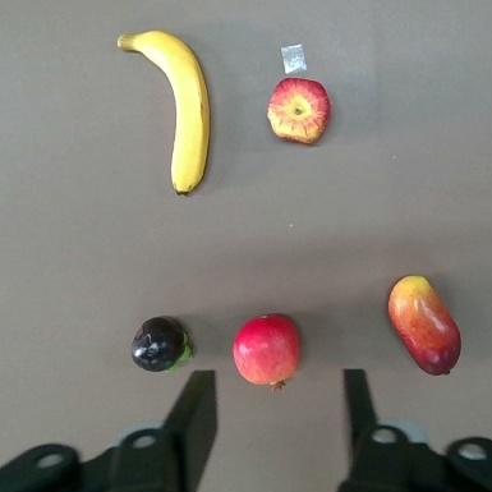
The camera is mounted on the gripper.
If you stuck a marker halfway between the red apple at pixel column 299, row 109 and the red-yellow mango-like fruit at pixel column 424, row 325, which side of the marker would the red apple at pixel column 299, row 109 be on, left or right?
left

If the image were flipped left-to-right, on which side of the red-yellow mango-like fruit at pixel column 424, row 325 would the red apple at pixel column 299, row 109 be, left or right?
right

